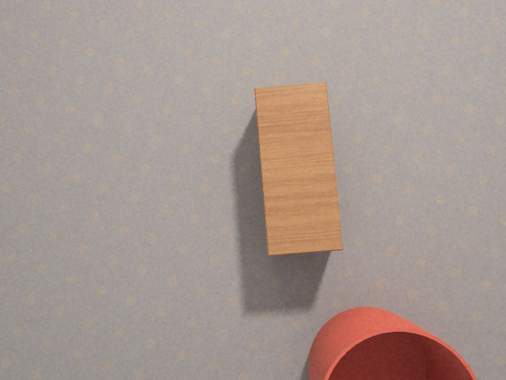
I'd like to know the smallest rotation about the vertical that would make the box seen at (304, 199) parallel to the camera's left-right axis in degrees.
85

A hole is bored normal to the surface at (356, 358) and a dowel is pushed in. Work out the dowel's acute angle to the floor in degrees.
90

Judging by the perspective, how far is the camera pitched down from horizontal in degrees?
84

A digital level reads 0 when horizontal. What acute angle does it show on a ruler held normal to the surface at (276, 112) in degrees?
90

